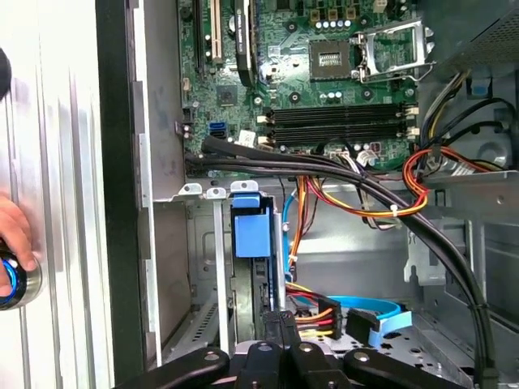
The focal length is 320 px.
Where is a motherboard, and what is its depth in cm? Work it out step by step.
Position in the image: (271, 79)
Endpoints: (182, 85), (414, 85)
Apparent span = 414 - 182 = 232 px
Physical span: about 24.4 cm
Distance = focal length * physical span / apparent span = 320 * 24.4 / 232 = 33.7 cm
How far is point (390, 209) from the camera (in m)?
0.251
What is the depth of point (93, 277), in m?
0.372
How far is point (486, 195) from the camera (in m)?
0.226
